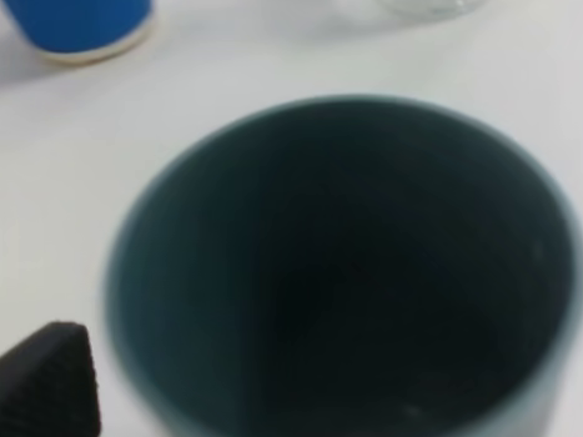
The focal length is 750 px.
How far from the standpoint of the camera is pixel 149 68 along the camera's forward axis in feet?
1.121

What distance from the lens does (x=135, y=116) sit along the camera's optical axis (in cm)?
31.7

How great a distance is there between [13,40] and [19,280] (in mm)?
165

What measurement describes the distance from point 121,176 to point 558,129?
0.164m

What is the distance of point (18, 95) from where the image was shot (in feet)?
1.116

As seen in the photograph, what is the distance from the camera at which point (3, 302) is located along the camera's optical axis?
25.2 cm

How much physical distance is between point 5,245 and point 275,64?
0.134 metres

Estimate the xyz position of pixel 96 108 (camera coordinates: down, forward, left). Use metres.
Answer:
(-0.047, 0.324, 0.082)

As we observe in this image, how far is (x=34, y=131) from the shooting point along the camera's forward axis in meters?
0.319

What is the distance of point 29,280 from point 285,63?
0.142m

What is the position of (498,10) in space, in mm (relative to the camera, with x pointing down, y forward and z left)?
(-94, 339, -94)

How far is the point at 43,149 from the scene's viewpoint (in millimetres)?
309

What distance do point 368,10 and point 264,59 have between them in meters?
0.058

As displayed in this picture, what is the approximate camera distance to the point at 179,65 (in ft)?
1.115

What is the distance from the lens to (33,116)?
326 millimetres

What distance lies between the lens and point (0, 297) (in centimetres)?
25.3

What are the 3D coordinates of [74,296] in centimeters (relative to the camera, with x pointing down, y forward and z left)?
(2.5, 24.9, 7.0)
